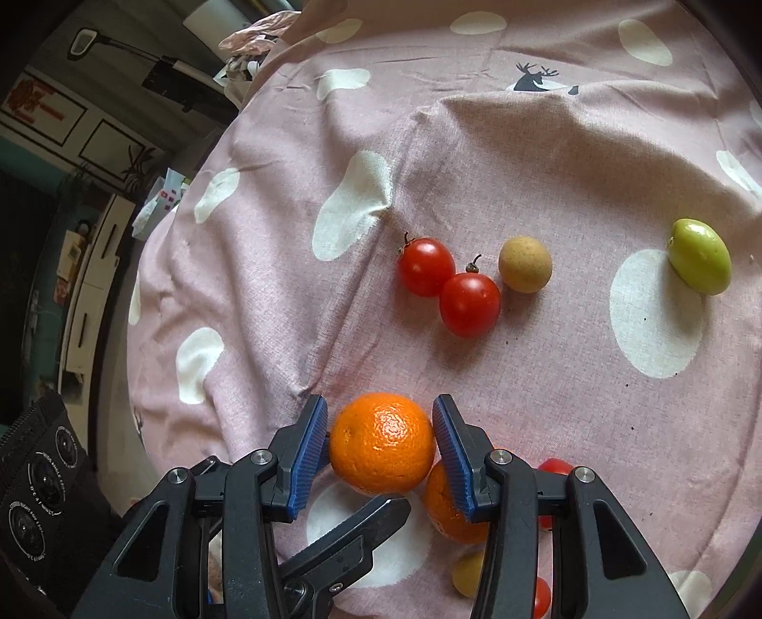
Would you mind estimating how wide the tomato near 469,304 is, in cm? roughly 2.7 centimeters
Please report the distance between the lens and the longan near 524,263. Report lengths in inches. 4.6 inches, roughly.
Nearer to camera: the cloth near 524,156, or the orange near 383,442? Should be the orange.
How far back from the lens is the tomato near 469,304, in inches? The tomato near 469,304 sits about 4.7 inches away.
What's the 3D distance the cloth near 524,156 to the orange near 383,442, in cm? It comes to 16.3 centimeters.
